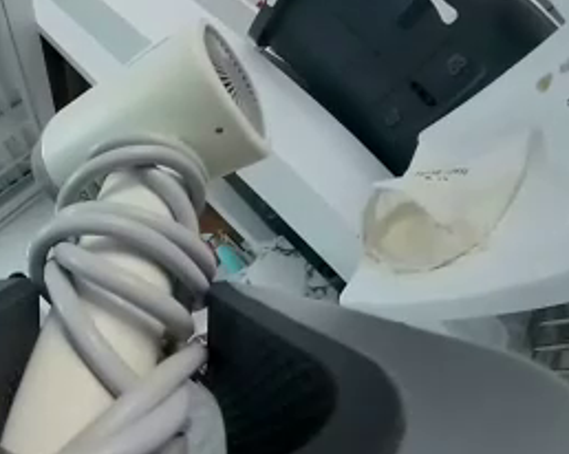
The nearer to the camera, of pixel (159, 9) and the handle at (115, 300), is the handle at (115, 300).
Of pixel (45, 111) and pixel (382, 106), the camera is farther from pixel (45, 111).
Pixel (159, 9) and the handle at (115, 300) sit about 102.5 cm from each other.
